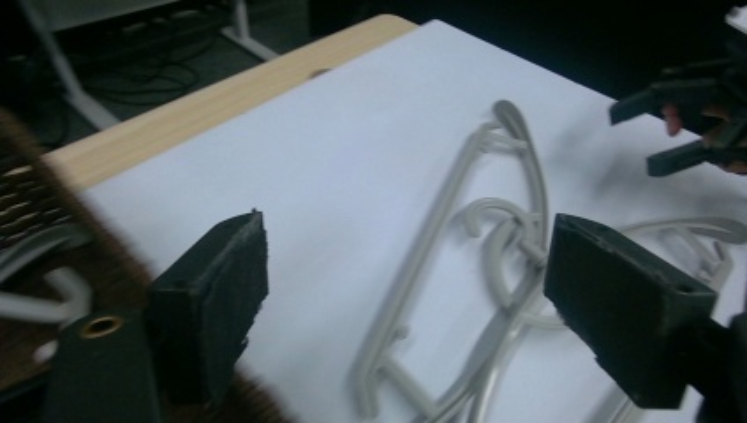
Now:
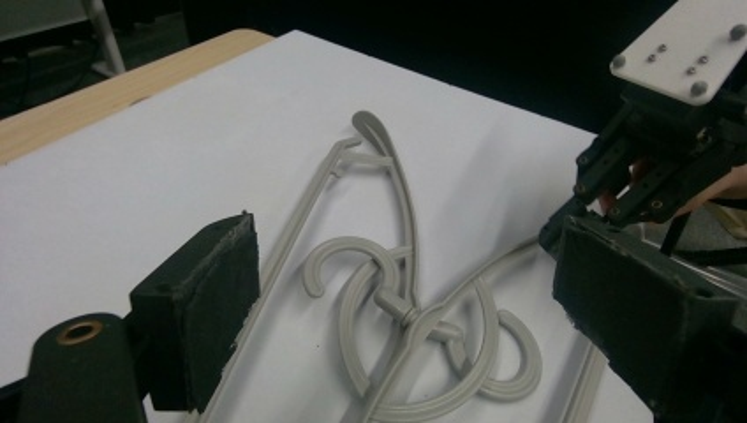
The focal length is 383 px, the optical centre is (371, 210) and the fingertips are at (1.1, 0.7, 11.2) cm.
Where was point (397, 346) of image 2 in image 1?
[533, 280]
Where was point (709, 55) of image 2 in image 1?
out of view
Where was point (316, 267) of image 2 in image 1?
[472, 215]
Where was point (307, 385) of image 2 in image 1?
[466, 294]
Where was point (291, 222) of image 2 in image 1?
[452, 181]
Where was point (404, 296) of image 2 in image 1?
[538, 247]
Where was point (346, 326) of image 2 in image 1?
[494, 260]
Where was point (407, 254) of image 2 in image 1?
[539, 219]
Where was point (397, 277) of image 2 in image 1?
[533, 233]
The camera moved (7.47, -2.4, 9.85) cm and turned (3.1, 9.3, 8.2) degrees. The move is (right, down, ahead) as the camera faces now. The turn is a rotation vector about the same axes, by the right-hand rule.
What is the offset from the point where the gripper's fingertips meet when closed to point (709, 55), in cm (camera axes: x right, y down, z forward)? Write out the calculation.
Same point in image 1: out of view, so can't triangulate
Depth by eye ≈ 19.8 cm
Right of the camera ≈ 17.6 cm
Down from the camera ≈ -8.1 cm
Offset = (right, down, depth) − fingertips = (17.6, -8.1, 19.8) − (1.1, 0.7, 11.2) = (16.5, -8.8, 8.6) cm
Is that point where the fingertips would close? no
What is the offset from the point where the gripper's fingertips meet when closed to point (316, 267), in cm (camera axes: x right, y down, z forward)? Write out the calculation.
Same point in image 1: (472, 215)
Lens distortion: small
With the camera's turn undone = (472, 215) rotated by (-3.1, -9.3, -8.2) degrees = (409, 226)
Disparity in x = 409 − 316 = 93 px
Pixels from centre = 409 − 371 = 38 px
Depth = (focal length × move right − pixels from centre × move ahead) / disparity = (383 × 7.47 − 38 × 9.85) / 93 = (2861.01 − 374.3) / 93 = 2486.71 / 93 = 26.7 cm
Right of the camera = (x − centre x) × depth / focal length = (316 − 371) × 26.7 / 383 = -3.8 cm
Down from the camera = (y − centre y) × depth / focal length = (267 − 210) × 26.7 / 383 = 4.0 cm
Offset = (right, down, depth) − fingertips = (-3.8, 4.0, 26.7) − (1.1, 0.7, 11.2) = (-4.9, 3.3, 15.5) cm
Is that point where the fingertips would close? no
